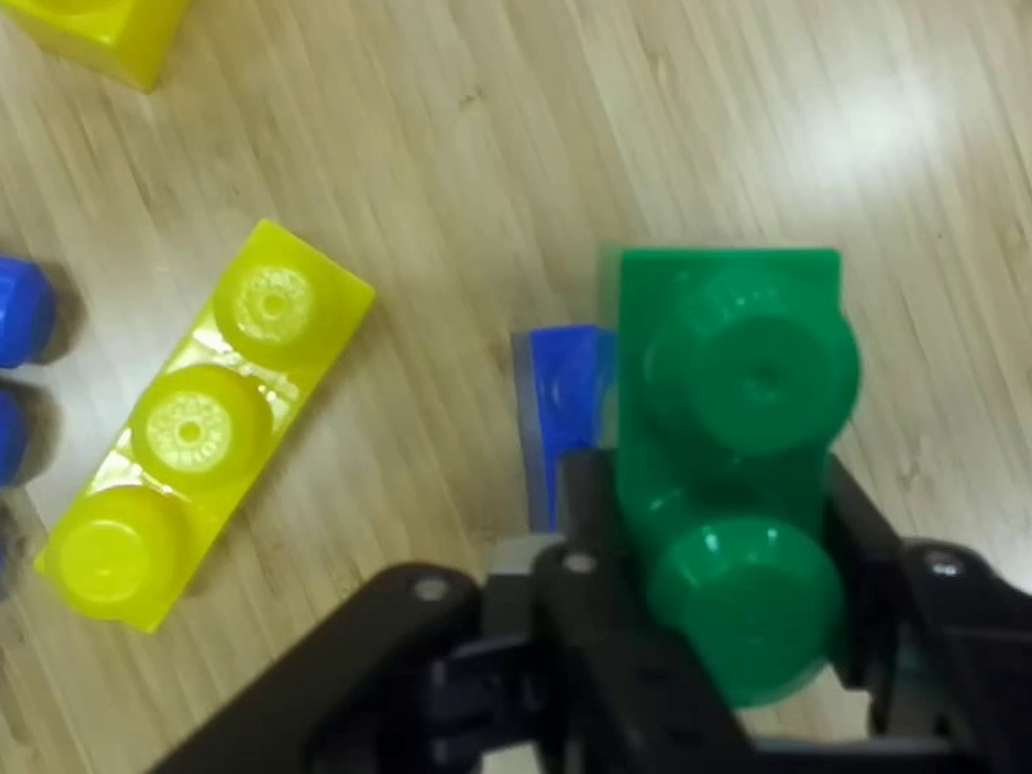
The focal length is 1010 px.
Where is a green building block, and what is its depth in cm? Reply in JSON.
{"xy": [736, 342], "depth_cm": 12.7}
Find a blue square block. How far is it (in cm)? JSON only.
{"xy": [558, 356], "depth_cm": 23.1}
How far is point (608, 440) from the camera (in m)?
0.16
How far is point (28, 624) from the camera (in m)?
0.26
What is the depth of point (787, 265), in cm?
13.4
